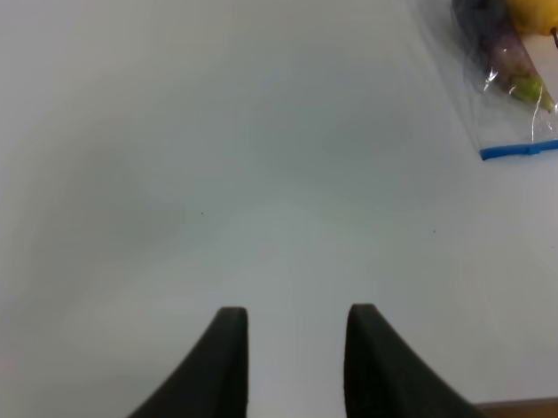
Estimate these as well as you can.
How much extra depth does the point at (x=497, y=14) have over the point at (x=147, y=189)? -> approx. 116 millimeters
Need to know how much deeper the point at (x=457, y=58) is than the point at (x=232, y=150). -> approx. 65 millimeters
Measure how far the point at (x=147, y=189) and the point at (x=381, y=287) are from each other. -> approx. 182 millimeters
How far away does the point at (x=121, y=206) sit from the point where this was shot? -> approx. 389 millimeters
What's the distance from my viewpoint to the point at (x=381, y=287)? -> approx. 367 millimeters
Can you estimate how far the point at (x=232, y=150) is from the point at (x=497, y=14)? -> approx. 295 millimeters
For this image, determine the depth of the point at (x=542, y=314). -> approx. 361 millimeters
